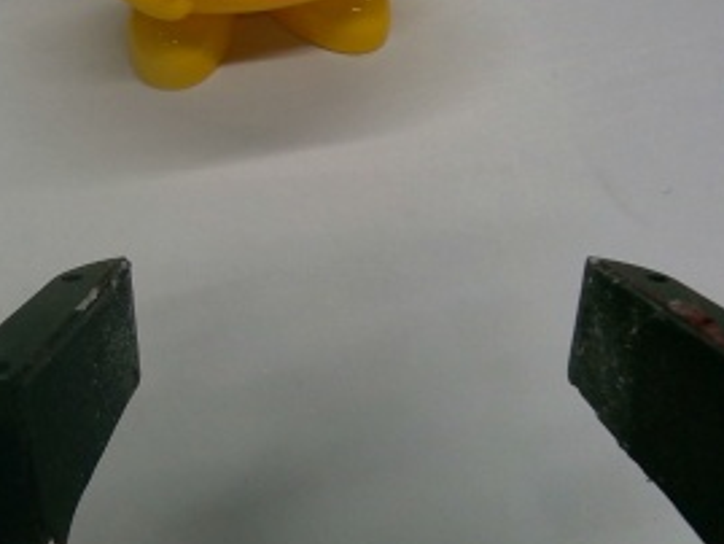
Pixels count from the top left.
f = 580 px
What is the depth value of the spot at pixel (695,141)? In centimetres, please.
19.7 centimetres
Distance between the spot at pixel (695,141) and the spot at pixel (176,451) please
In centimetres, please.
18.2 centimetres
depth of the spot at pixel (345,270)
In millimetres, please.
153 millimetres
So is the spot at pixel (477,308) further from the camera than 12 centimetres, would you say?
yes
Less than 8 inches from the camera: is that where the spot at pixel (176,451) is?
yes
